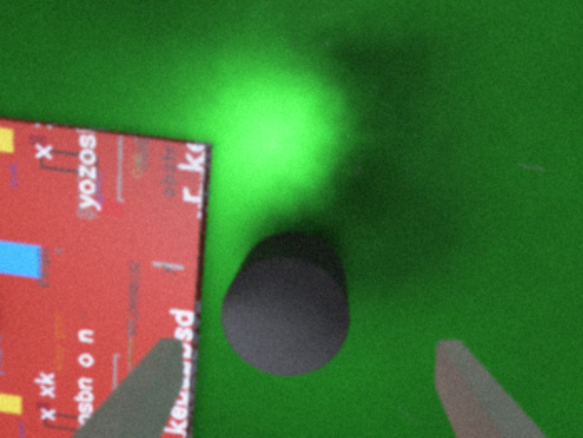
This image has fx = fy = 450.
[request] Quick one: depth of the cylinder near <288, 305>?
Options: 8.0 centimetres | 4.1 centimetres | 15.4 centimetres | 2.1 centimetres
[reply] 15.4 centimetres
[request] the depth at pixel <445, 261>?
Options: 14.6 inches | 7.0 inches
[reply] 7.0 inches
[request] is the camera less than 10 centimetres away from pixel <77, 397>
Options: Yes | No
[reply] No
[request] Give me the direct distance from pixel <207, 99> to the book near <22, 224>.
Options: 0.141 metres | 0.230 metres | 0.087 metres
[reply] 0.087 metres
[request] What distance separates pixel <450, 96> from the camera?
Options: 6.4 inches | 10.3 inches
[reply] 6.4 inches
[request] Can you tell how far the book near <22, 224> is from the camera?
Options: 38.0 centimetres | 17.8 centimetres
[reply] 17.8 centimetres
